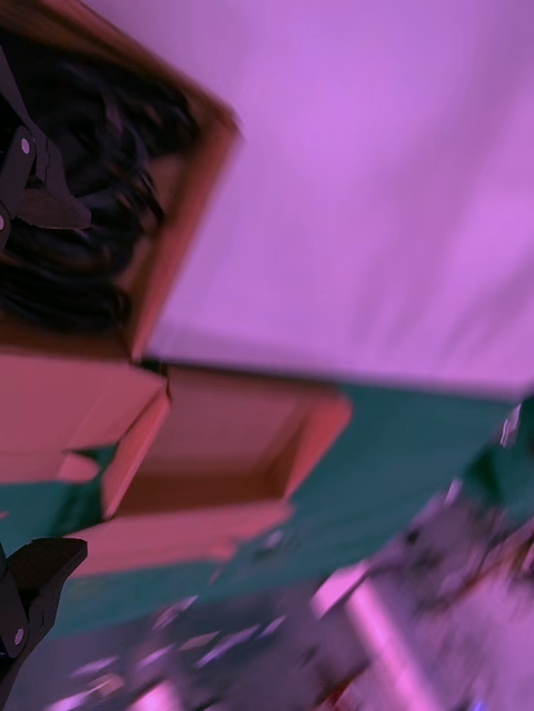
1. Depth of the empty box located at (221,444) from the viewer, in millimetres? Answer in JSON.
{"value_mm": 547}
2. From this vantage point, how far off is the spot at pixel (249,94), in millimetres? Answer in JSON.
{"value_mm": 292}
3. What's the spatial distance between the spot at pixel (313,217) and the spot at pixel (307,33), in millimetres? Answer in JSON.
{"value_mm": 132}
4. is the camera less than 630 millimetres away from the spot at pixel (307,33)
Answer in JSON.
{"value": true}
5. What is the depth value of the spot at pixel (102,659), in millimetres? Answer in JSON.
{"value_mm": 2820}
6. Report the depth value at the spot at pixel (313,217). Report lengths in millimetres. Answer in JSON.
{"value_mm": 378}
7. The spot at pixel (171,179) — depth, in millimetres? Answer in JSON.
{"value_mm": 293}
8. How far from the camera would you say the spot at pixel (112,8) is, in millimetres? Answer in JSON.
{"value_mm": 236}
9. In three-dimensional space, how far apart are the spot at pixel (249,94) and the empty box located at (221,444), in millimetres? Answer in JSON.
{"value_mm": 386}
